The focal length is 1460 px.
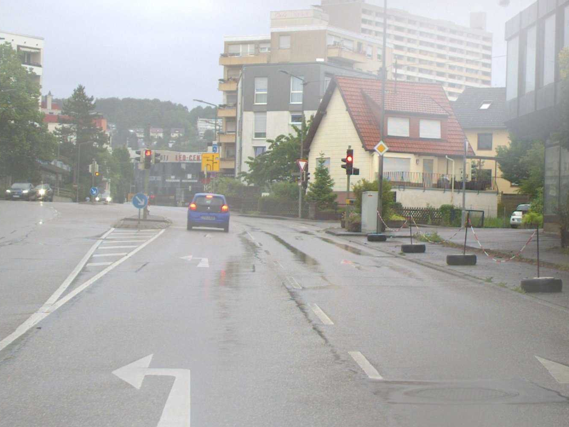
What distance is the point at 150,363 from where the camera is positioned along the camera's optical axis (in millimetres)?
12658

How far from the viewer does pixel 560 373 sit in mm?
12249

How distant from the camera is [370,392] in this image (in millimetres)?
10995

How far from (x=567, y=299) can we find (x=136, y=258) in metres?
11.9

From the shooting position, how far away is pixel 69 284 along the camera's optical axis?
71.8ft

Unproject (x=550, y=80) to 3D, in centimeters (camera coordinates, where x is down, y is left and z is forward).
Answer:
(-409, -820, 4509)

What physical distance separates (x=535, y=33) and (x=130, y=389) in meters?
38.5

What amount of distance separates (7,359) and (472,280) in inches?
543

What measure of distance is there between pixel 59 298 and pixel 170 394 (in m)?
8.74

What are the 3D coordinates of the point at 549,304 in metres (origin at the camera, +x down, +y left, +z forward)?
(1.23, -3.60, 19.85)

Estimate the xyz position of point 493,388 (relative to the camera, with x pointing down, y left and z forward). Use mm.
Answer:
(1342, -1618, 11289)

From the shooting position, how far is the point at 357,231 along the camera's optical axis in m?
53.2

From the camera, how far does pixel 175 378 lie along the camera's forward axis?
11679 mm

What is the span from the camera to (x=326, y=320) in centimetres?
1730

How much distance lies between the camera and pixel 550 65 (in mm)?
45153

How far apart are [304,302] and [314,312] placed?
1.43 meters

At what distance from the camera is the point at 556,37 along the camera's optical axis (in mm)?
45098
